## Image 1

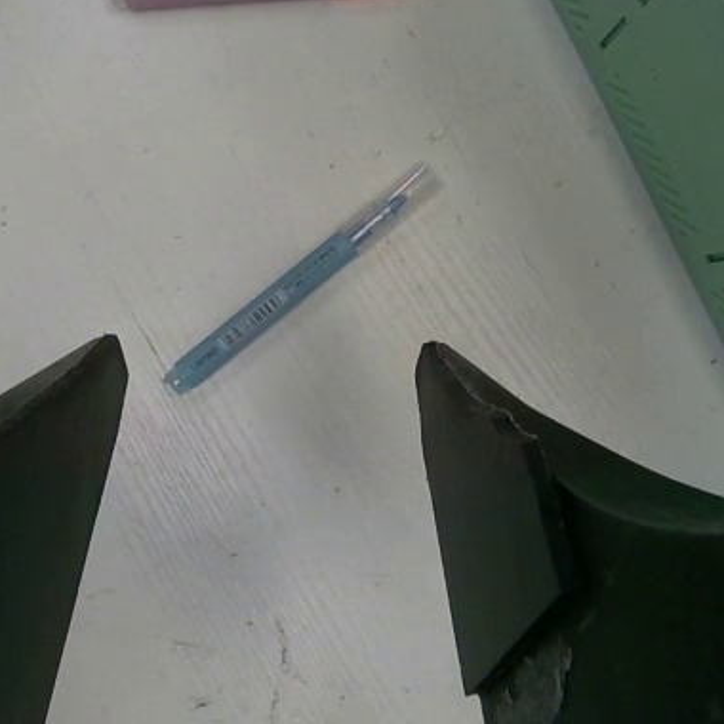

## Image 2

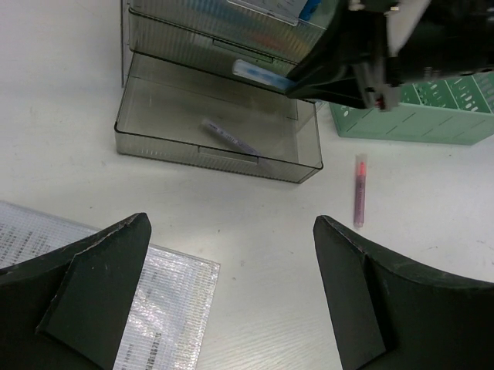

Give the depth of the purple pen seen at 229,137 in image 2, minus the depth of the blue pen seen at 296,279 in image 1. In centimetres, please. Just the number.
14.2
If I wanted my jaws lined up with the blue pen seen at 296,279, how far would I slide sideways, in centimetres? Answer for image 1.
0.4 right
